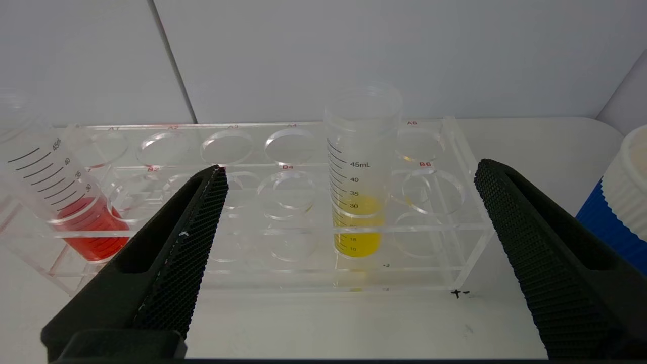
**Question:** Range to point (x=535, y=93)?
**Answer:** That's 12.1 inches.

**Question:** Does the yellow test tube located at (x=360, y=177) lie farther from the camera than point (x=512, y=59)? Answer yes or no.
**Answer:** no

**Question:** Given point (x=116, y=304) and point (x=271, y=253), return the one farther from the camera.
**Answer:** Point (x=271, y=253), it's more distant.

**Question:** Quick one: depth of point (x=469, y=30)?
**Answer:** I'd estimate 10.4 inches.

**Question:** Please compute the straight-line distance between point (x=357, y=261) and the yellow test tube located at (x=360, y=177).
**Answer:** Straight line: 3.6 inches.

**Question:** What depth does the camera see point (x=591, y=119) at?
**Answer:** Maybe 12.7 inches.

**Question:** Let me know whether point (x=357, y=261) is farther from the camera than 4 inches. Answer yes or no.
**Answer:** yes

